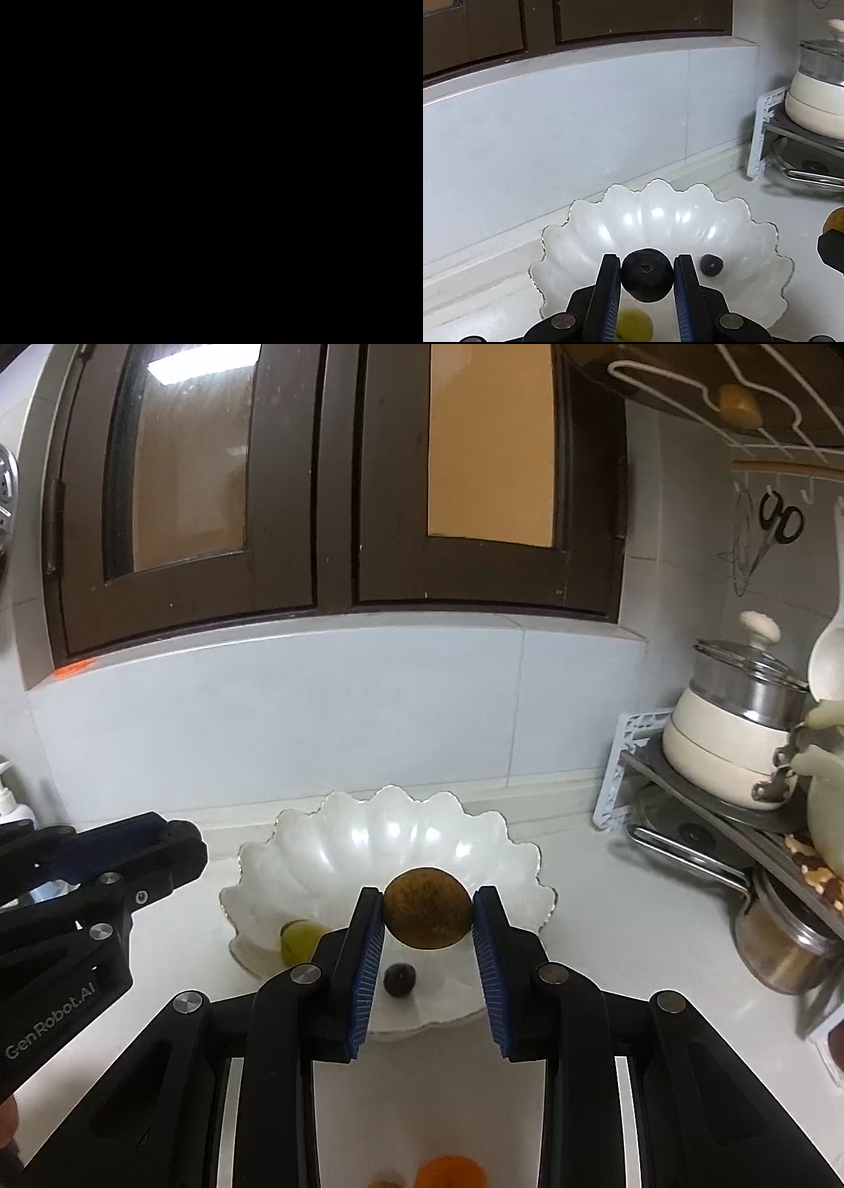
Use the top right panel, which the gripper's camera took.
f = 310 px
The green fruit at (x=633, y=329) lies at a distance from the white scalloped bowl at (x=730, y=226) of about 19.6 centimetres.
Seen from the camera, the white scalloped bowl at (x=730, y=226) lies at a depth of 38.6 centimetres.
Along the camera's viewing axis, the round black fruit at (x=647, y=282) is 11.3 centimetres out.
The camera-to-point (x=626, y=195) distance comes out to 42.9 centimetres.
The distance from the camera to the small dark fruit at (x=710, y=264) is 35.2 centimetres.
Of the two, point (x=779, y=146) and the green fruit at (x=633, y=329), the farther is point (x=779, y=146).
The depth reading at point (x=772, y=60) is 55.2 centimetres.
